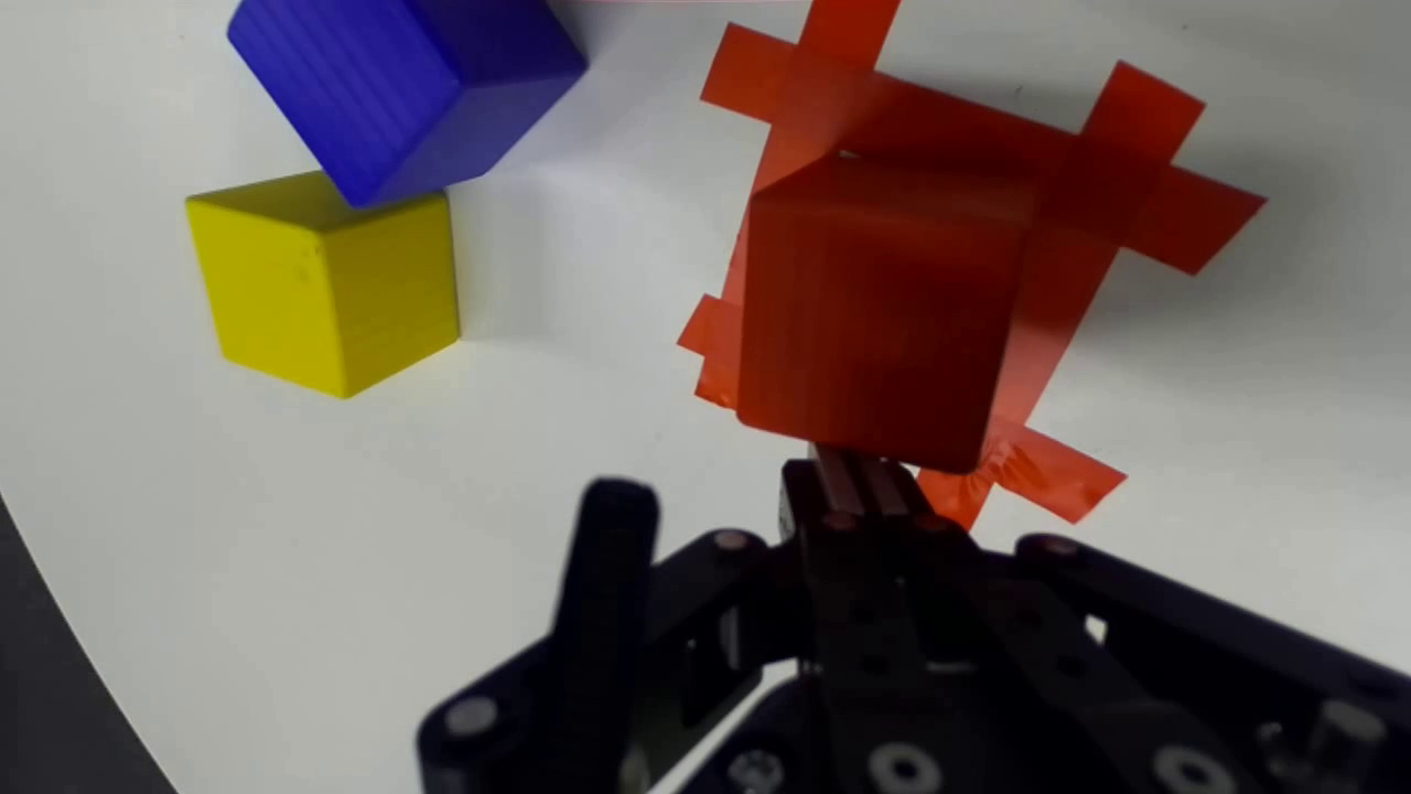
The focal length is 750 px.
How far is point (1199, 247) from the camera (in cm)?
15.6
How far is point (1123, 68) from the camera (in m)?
0.15
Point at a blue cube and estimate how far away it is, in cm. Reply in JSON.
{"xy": [413, 84], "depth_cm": 15.8}
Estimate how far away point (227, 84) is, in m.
0.25
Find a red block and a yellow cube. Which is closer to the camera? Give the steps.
Red block: pixel (884, 240), depth ~ 13.4 cm
Yellow cube: pixel (331, 274), depth ~ 19.5 cm
Comparison: 13.4 < 19.5
Closer: red block
